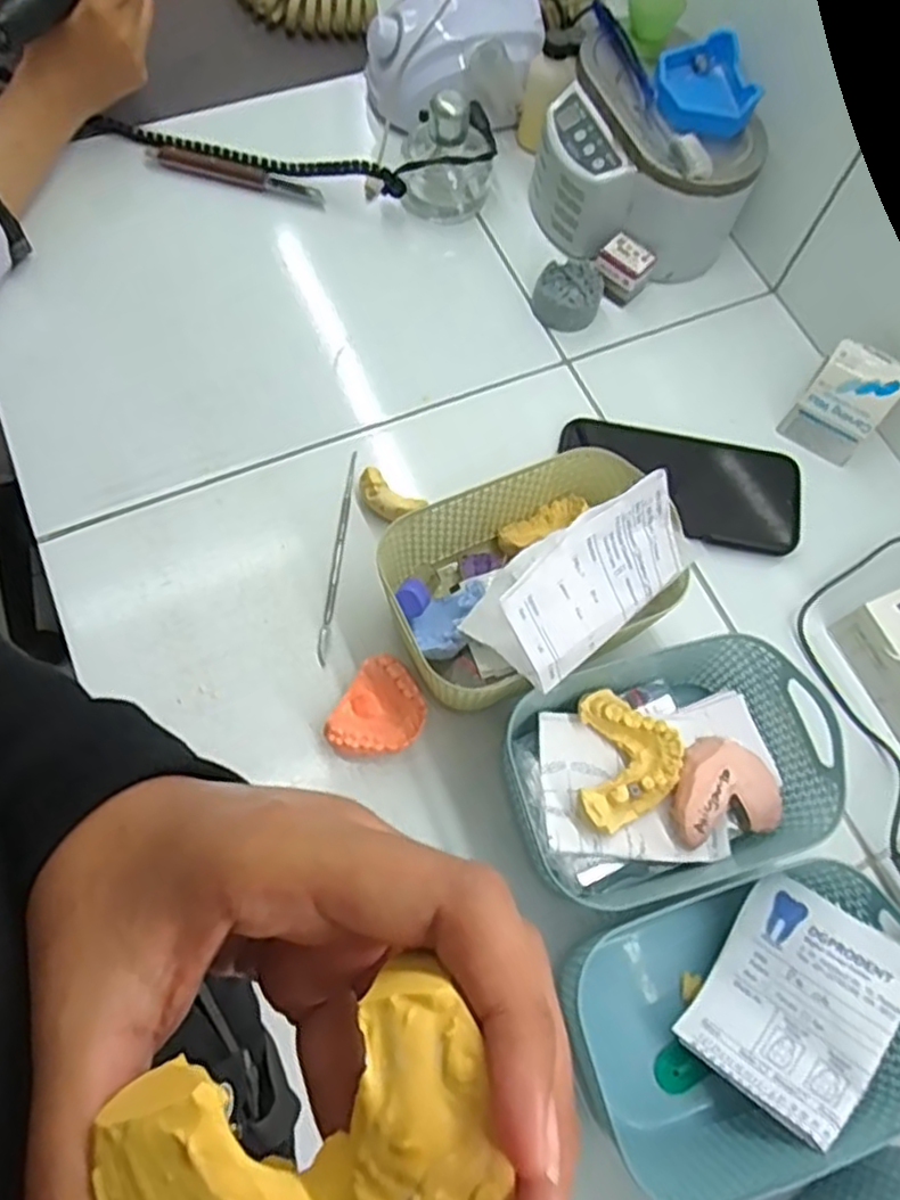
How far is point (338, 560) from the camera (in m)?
0.507
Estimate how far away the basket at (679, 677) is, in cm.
42.9
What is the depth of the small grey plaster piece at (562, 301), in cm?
59.3
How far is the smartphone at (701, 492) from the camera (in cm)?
54.3
